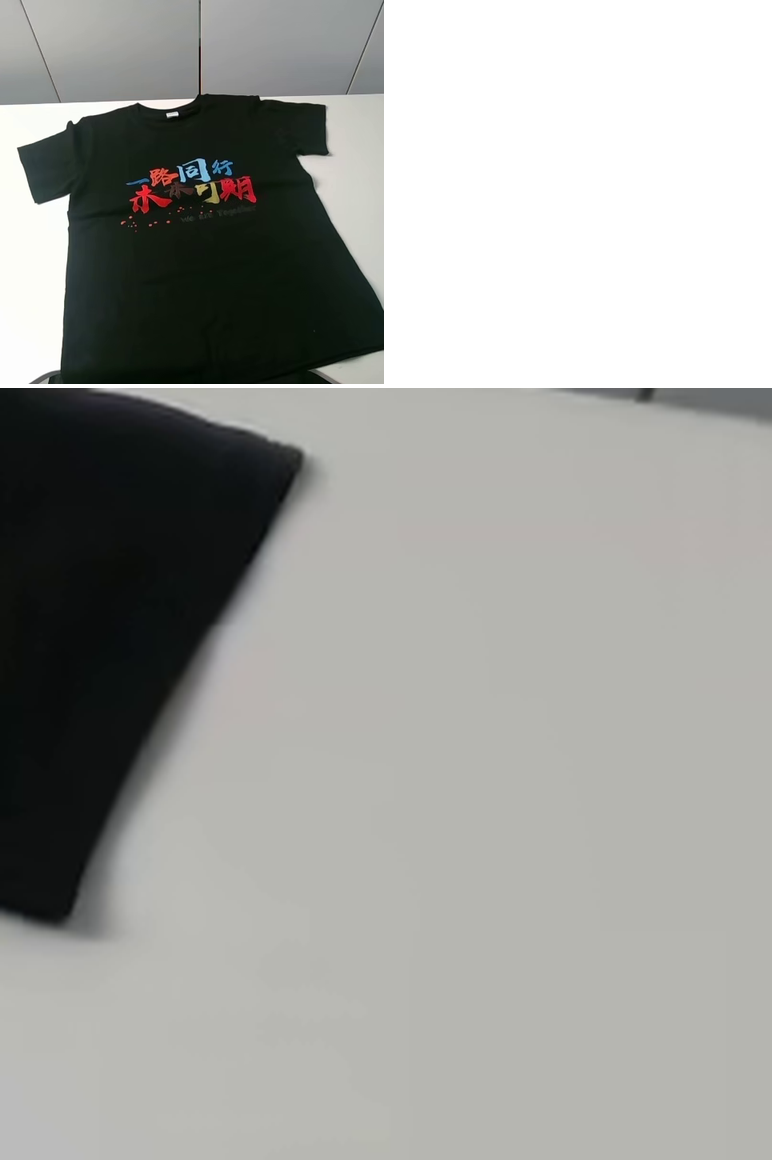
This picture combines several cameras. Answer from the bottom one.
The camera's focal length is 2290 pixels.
Determine whether the bare table at [644, 1104] is located at a distance greater than 0.8 m from the camera. (Y/N)
Answer:
N.
Determine whether pixel [120, 512] is located at a distance greater than 1 m from the camera. (Y/N)
Answer:
N.
Determine whether pixel [433, 458] is located at a distance greater than 0.33 m from the camera. (Y/N)
Answer:
Y.
Determine whether pixel [257, 913] is located at a distance greater than 0.35 m from the camera. (Y/N)
Answer:
Y.
Determine whether pixel [644, 684] is located at a distance greater than 0.3 m from the camera. (Y/N)
Answer:
Y.
Determine whether pixel [747, 473] is located at a distance greater than 1 m from the camera. (Y/N)
Answer:
N.
For this image, determine the depth of pixel [594, 710]. (in m)
Answer:
0.600 m.
What's the z-distance of pixel [368, 825] from the camera? (in m)
Answer:
0.564 m.
